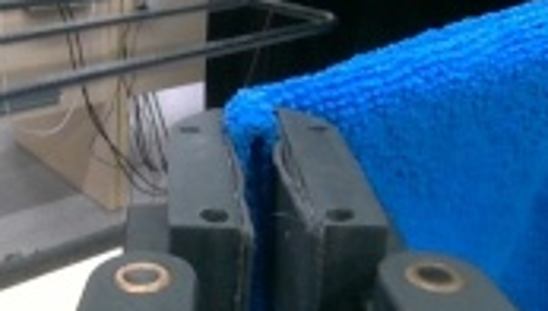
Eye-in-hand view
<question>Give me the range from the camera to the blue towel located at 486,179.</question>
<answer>~15.3 centimetres</answer>
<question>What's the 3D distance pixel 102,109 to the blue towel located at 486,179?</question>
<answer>~165.7 centimetres</answer>
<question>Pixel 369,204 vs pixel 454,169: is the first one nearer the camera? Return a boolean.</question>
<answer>true</answer>
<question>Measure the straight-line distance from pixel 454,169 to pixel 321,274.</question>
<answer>~6.9 centimetres</answer>
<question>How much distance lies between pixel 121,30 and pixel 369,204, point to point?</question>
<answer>~163.9 centimetres</answer>
